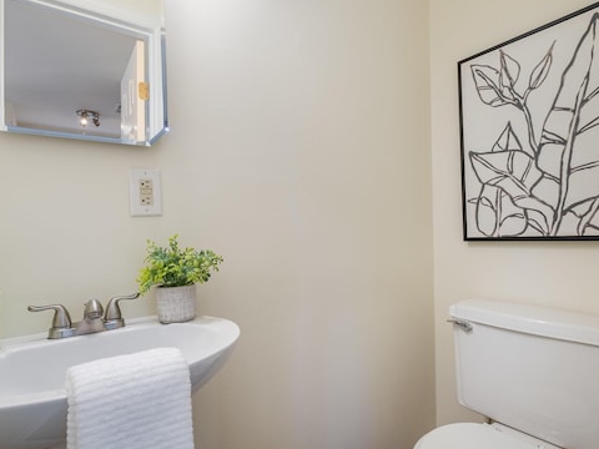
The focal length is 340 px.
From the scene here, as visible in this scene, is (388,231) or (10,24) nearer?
(10,24)

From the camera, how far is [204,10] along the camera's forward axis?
3.34 ft

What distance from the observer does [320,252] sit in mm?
1250

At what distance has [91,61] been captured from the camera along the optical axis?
2.77ft

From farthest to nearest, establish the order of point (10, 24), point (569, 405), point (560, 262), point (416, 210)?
point (416, 210)
point (560, 262)
point (569, 405)
point (10, 24)

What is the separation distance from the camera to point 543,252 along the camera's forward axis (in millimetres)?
1358

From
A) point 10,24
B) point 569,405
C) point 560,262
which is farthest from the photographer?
point 560,262

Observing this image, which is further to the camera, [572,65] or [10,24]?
[572,65]

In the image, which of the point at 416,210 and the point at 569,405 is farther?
the point at 416,210

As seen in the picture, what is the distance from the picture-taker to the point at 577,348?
1.10m

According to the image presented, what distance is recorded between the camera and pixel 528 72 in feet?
4.51

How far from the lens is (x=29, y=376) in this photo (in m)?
0.64

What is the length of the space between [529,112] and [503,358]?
35.1 inches

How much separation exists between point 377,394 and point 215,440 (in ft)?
2.35

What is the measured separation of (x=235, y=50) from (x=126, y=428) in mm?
1054

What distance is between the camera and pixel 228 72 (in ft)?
3.50

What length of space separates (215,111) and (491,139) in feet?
3.63

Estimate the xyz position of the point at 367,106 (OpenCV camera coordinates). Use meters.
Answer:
(0.27, -0.48, 1.43)

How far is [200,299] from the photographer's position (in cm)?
98

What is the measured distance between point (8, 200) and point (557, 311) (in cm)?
167

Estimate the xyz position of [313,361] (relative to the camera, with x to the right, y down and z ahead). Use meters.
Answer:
(0.05, 0.49, 1.22)

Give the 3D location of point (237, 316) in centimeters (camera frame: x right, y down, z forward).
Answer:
(-20, 29, 105)

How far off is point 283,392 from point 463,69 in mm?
1495
